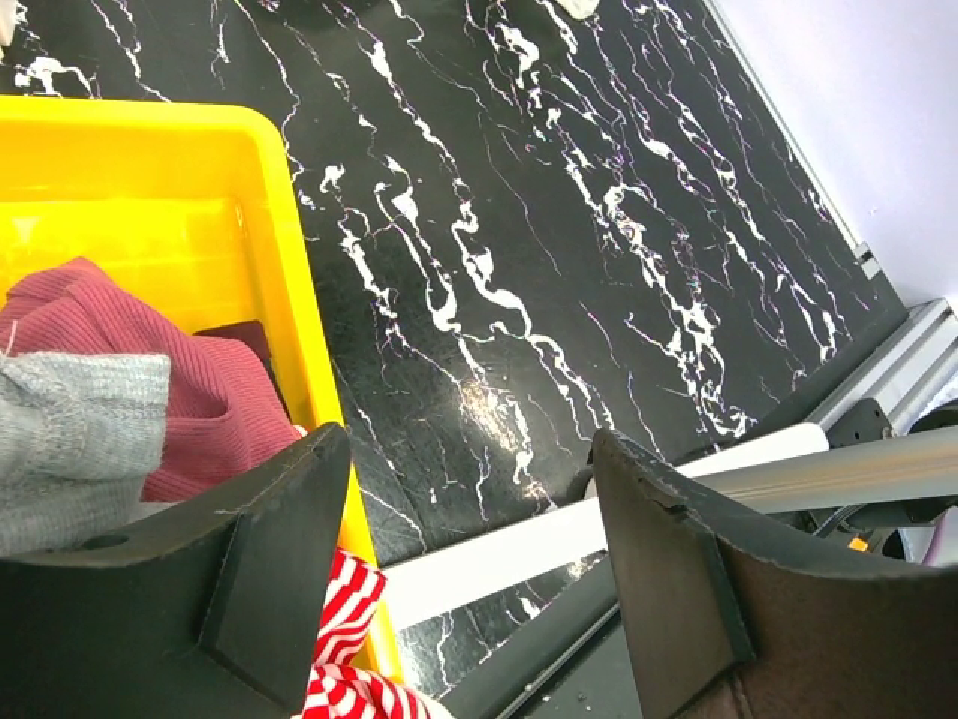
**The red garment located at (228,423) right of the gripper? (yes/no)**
No.

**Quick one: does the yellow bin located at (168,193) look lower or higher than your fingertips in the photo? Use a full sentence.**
The yellow bin located at (168,193) is higher in the photo.

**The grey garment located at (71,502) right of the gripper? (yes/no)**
No.

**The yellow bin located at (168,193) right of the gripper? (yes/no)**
No.

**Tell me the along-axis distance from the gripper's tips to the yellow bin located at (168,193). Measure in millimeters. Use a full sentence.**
The yellow bin located at (168,193) lies ahead of the gripper tips, along the gripper axis, by 180 mm.

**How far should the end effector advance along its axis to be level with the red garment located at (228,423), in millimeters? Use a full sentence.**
Depth-wise, along the approach, the red garment located at (228,423) lies in front of the fingers by 25 mm.

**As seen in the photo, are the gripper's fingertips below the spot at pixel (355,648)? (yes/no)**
No.

